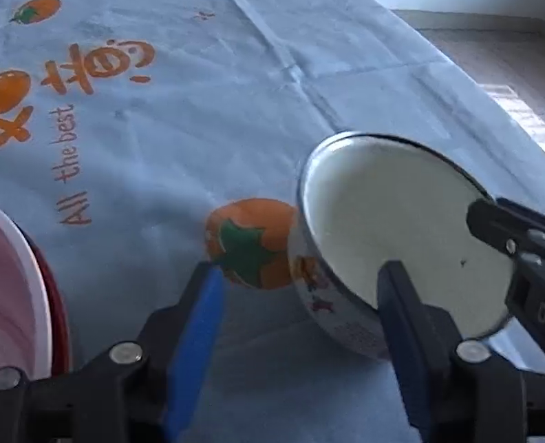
distance from camera to the spot at (504, 173) (inches)? Round it.
Looks like 10 inches.
Camera-to-spot at (378, 114) range (inches)? Round it.
The depth is 11 inches.
How far away from the viewer does the spot at (272, 307) sit (inches)? Round it.
Roughly 7 inches from the viewpoint.
